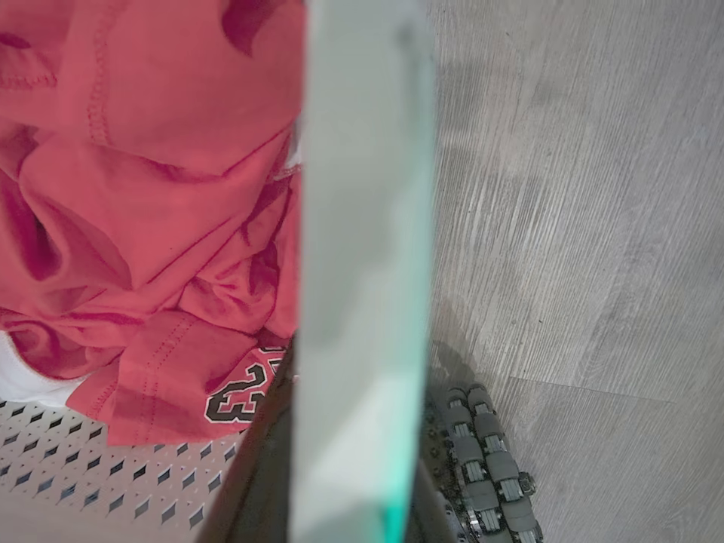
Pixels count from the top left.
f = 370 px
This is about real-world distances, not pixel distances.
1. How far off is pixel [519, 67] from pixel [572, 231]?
approx 6.7 inches
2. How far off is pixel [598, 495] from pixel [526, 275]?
approx 12.6 inches
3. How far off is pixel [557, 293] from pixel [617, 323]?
approx 2.9 inches
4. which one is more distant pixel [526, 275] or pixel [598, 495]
Pixel [598, 495] is further.
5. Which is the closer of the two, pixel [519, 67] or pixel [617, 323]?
Pixel [519, 67] is closest.
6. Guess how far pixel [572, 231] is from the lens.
I'd estimate 15.8 inches.
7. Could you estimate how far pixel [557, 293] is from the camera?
About 16.4 inches.
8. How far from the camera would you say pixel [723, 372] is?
About 17.1 inches.
